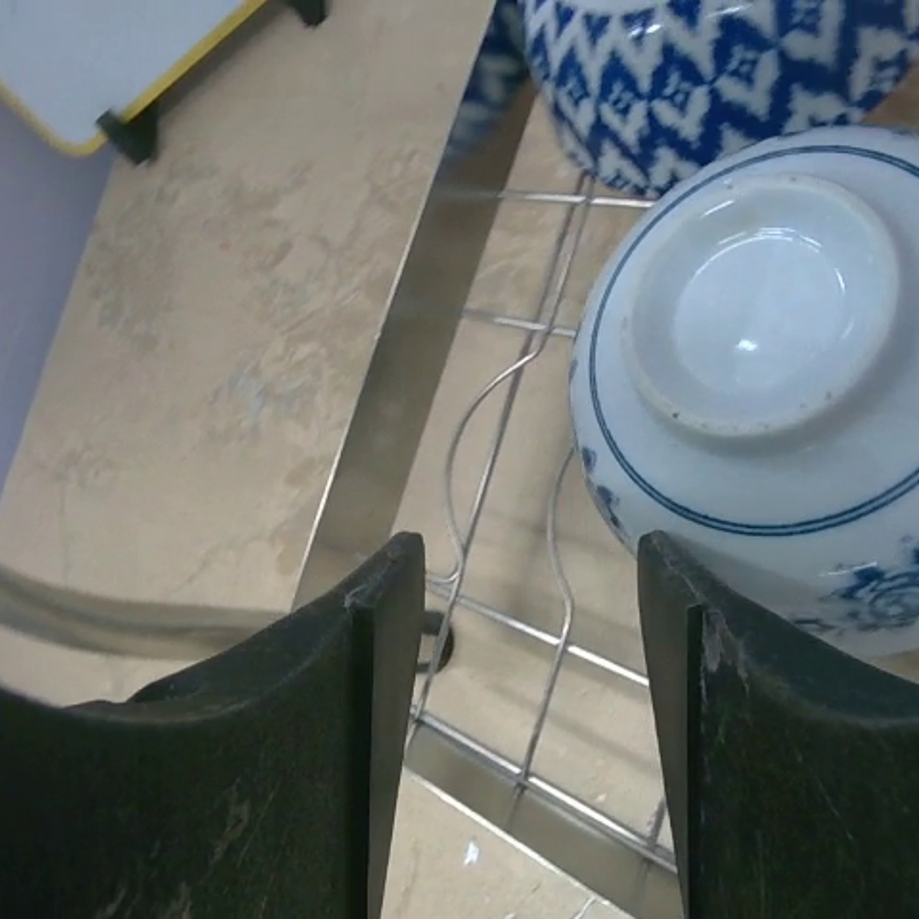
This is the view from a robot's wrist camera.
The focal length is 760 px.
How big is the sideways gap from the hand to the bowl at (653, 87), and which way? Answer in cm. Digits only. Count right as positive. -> +3
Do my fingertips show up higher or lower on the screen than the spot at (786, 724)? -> higher
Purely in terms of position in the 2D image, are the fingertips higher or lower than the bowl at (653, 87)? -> lower
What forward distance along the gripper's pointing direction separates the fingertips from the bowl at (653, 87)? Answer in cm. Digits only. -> 10
